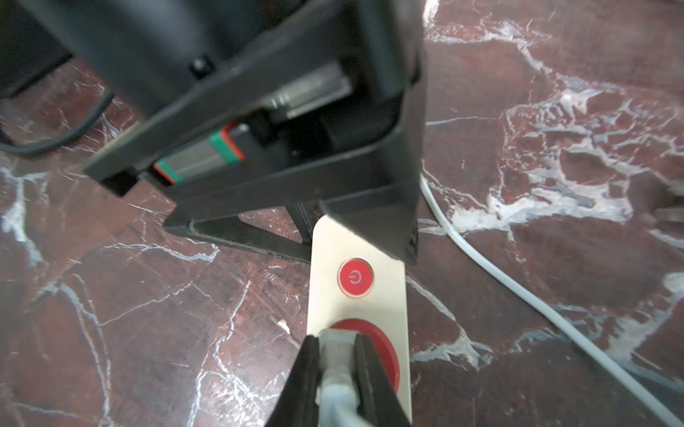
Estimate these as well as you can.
Input: Can you tell how far the white plug at x=335, y=351 is from the camera, in cm? Round it. Answer in JSON.
Output: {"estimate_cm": 8}
Input: Can you tell how far the red power button at x=355, y=277 is from the camera, in cm? Round it. Answer in JSON.
Output: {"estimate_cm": 12}
Input: Can you tell how far the spot at x=547, y=320 is from the camera, in cm? Round it. Answer in JSON.
Output: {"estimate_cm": 12}
Input: Can you tell how far the spot at x=593, y=88 is from the camera, in cm? Round it. Answer in JSON.
Output: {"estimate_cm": 15}
Input: Can you tell how far the spot at x=447, y=21 is from the camera, in cm? Round it. Answer in JSON.
Output: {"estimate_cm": 19}
Input: Can you tell how far the spot at x=573, y=385 is from the camera, in cm? Round it. Answer in JSON.
Output: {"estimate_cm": 11}
Input: How far from the camera would you say the spot at x=442, y=82 is, in cm? Round it. Answer in JSON.
Output: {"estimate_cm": 17}
Input: Please tell me the depth of the spot at x=468, y=19 as seen from the camera. Report lengths in cm. Round it. Answer in JSON.
Output: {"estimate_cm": 19}
